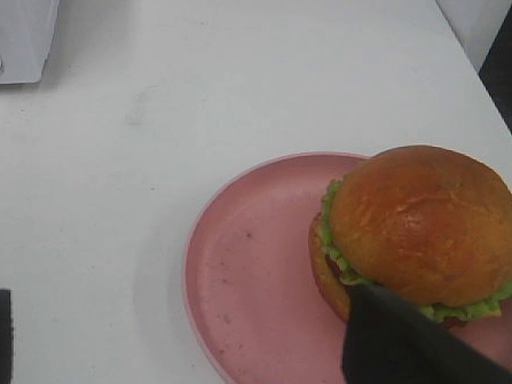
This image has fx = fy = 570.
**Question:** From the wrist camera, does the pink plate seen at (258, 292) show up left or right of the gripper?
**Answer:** right

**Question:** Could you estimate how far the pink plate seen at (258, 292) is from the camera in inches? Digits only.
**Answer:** 14.9

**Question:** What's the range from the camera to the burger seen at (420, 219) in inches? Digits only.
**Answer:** 11.6

